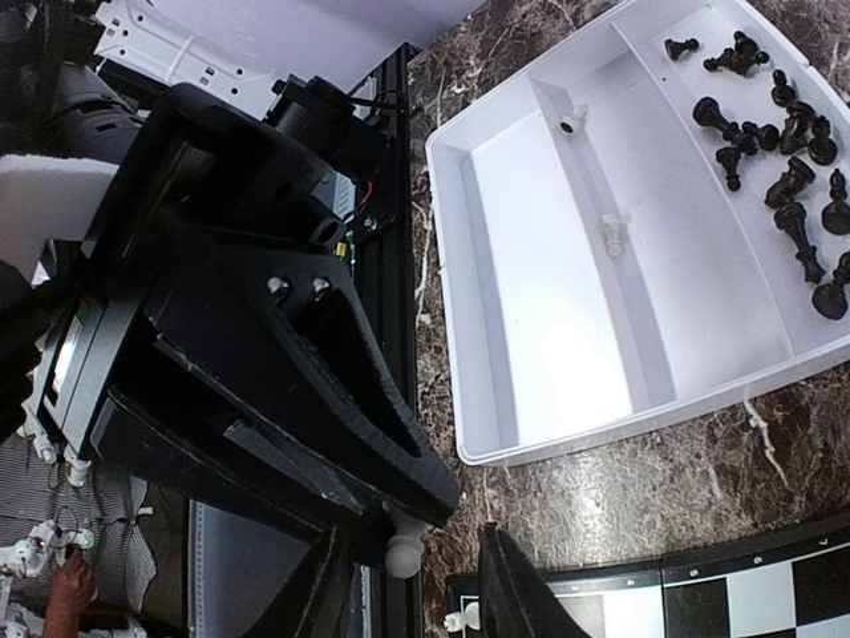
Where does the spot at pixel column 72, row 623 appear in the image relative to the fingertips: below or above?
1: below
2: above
1
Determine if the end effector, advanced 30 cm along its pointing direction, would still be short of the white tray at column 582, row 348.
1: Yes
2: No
2
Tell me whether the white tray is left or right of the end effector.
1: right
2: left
1
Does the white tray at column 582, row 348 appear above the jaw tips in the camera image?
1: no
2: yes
2
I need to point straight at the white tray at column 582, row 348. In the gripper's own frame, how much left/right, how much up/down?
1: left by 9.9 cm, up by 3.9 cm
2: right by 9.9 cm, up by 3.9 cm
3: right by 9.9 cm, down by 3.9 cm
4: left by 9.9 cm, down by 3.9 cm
3
